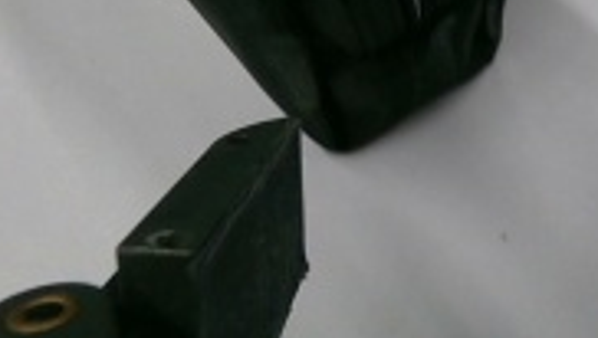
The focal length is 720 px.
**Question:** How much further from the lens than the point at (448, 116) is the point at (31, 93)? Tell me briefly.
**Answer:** By about 0.029 metres.

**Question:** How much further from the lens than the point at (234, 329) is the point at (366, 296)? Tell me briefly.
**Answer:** By about 0.084 metres.

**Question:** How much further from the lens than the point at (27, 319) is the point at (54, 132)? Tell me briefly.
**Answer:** By about 0.126 metres.

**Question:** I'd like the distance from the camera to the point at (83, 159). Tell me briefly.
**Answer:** Maybe 0.193 metres.

